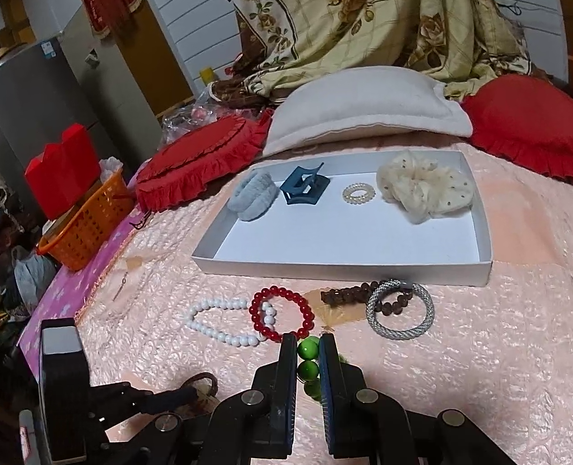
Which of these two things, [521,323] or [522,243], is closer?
[521,323]

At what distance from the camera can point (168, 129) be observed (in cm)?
94.5

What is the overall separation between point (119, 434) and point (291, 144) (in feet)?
1.70

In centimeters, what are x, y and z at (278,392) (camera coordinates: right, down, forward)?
(-0.3, 4.8, 7.4)

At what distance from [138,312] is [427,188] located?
41.1cm

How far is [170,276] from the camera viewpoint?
379mm

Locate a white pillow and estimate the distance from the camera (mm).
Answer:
[367,105], 422 mm

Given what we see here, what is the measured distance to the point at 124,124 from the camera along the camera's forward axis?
61.05 inches

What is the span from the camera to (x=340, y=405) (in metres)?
0.07

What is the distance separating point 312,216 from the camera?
0.36 m

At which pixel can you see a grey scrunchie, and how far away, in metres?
(254, 197), 0.398 metres

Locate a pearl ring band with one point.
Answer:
(359,193)

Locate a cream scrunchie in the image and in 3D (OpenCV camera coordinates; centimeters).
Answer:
(428, 191), at (15.5, -5.0, 27.9)

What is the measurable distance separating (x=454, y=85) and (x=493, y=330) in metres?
0.87

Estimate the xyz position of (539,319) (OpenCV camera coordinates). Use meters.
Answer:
(0.217, 0.065, 0.156)

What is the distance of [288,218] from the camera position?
0.38 meters

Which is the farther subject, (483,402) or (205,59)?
(205,59)

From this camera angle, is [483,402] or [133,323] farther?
[133,323]

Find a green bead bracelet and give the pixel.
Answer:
[309, 350]

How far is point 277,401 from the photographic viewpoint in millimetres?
70

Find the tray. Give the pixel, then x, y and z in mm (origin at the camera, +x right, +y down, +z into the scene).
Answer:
(344, 267), at (53, 32, 248)

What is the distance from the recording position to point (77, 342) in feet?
0.38

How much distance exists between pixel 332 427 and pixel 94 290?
562 millimetres
